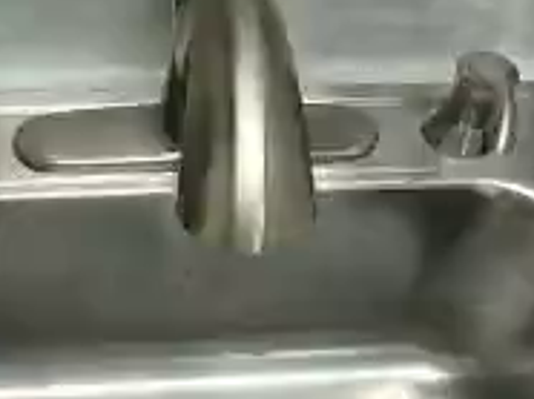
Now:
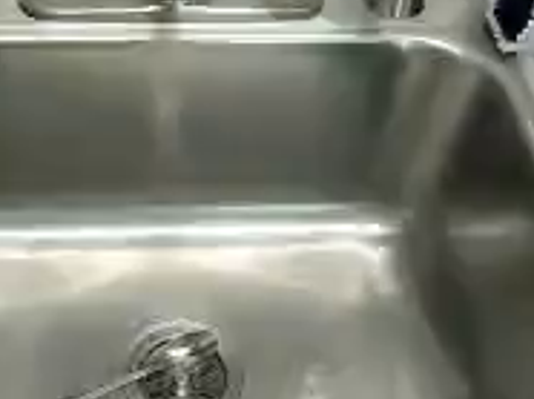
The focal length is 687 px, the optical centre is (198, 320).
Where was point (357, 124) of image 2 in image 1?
[413, 269]
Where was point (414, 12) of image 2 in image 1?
[485, 151]
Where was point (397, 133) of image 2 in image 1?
[460, 279]
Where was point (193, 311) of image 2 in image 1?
out of view
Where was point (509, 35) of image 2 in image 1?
out of view
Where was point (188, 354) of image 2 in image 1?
out of view
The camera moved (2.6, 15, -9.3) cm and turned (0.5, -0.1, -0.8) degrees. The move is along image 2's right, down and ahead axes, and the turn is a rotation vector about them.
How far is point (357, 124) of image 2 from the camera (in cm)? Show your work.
Same point in image 1: (413, 269)
Lens distortion: small
Without the rotation = (413, 269) rotated by (-0.5, 0.1, 0.8) degrees = (415, 278)
Parallax in y = 278 − 124 = 154 px
Pixels from centre = 278 − 320 = -42 px
Depth = (focal length × move down − pixels from centre × move ahead) / parallax = (687 × 15 − (-42) × (-9.3)) / 154 = (10305 − 390.6) / 154 = 9914.4 / 154 = 64.4 cm
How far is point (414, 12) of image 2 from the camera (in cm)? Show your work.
Same point in image 1: (485, 151)
Lens distortion: small
Without the rotation = (485, 151) rotated by (-0.5, 0.1, 0.8) degrees = (488, 161)
Parallax in y = 161 − 12 = 149 px
Pixels from centre = 161 − 320 = -159 px
Depth = (focal length × move down − pixels from centre × move ahead) / parallax = (687 × 15 − (-159) × (-9.3)) / 149 = (10305 − 1478.7) / 149 = 8826.3 / 149 = 59.2 cm
